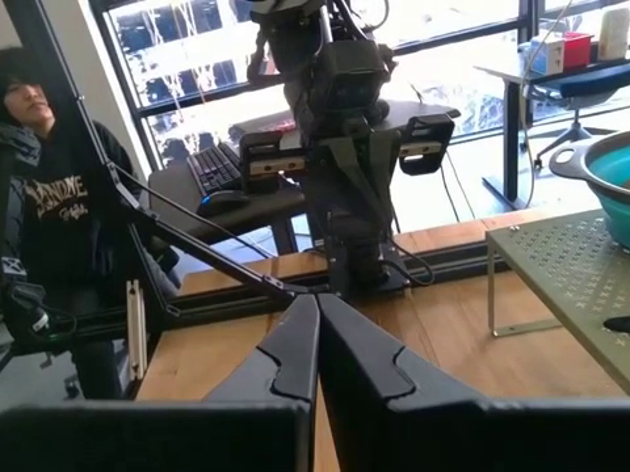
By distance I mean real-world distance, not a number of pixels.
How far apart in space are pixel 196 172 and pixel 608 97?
8.981ft

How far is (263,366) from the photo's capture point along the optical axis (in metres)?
0.066

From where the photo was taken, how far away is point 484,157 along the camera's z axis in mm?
3335

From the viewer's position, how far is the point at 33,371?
1966 millimetres

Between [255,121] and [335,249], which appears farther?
[255,121]

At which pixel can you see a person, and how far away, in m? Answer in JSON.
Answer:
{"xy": [38, 223], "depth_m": 1.243}

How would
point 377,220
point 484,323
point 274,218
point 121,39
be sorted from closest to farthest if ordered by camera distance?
point 377,220 → point 484,323 → point 274,218 → point 121,39

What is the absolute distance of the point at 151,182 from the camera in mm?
1282

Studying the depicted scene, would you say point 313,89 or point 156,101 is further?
point 156,101

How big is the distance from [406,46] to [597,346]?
3497mm

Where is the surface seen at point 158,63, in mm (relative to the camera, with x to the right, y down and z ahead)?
(-1267, -1393, 3316)

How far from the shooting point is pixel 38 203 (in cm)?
123.0

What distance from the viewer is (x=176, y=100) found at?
342.3 centimetres

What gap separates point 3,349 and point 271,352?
110.14 inches

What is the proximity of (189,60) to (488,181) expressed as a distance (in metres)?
2.437

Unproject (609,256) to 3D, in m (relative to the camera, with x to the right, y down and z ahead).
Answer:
(0.279, 0.019, 0.423)

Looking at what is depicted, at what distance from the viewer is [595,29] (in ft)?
6.807

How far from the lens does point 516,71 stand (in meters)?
2.217
